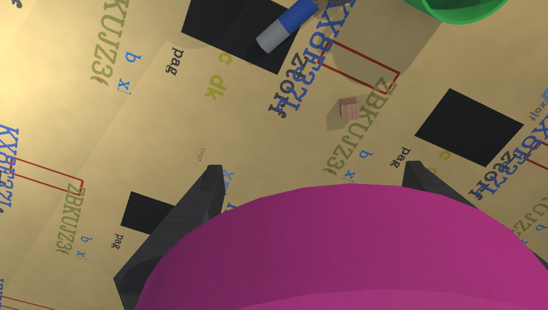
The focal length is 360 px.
Is the spot at (x=229, y=163) more remote from the camera than the spot at (x=70, y=261)?
No
By what amount is the spot at (x=211, y=104) deeper than the battery at (x=286, y=24)? A rough figure will do. Don't use digits.
Sixty-eight millimetres
How far into the scene is the cube at (x=349, y=108), counting from the camera? A rough figure will do. Don't use digits.
Four hundred twenty-one millimetres
Range to the spot at (x=312, y=26)? A rough figure will do. Don't use digits.
Three hundred ninety-three millimetres
What is the Euclidean distance between the battery at (x=286, y=24) and the spot at (x=505, y=64)? A rough figure will do. Don't use digits.
Two hundred fifty-seven millimetres
depth of the spot at (x=505, y=64)
A rough figure will do. Don't use digits.
Four hundred fourteen millimetres
How far back from the lens is the spot at (x=161, y=98)? A rough figure will do. Don't use digits.
Four hundred thirty-six millimetres
Tell me how far it is between the spot at (x=229, y=163) and the cube at (x=349, y=108). A rough figure will do. Don't use digits.
One hundred seventy-three millimetres
